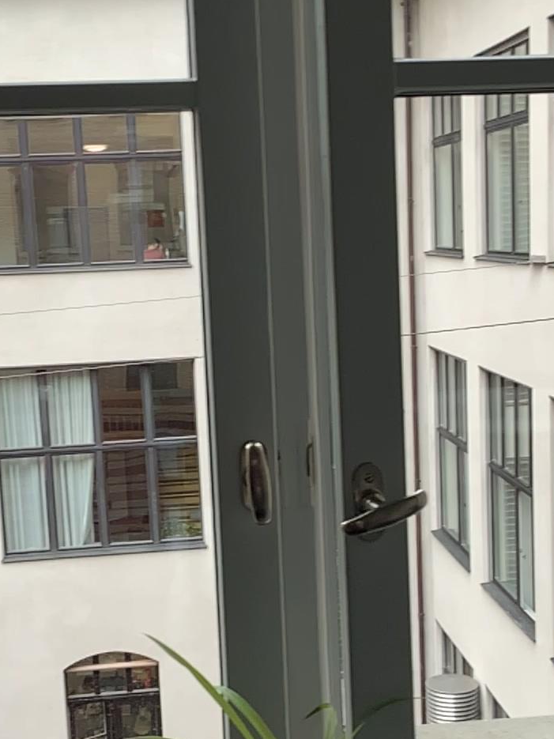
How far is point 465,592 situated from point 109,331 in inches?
36.8

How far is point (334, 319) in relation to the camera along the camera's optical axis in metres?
1.05

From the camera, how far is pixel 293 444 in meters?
1.20

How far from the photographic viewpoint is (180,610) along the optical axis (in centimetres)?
268

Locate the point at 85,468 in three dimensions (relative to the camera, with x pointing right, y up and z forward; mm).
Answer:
(-403, -207, 2648)

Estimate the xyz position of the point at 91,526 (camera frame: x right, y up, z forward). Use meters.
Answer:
(-0.39, -0.33, 2.65)

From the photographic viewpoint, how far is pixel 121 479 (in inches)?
105

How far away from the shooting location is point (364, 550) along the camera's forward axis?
1.07 meters

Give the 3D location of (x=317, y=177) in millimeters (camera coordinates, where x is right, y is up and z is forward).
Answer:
(36, 171, 1127)

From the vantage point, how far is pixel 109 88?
1.18m

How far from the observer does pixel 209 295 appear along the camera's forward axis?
3.77ft

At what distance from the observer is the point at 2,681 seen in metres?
2.58

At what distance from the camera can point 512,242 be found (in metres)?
3.46
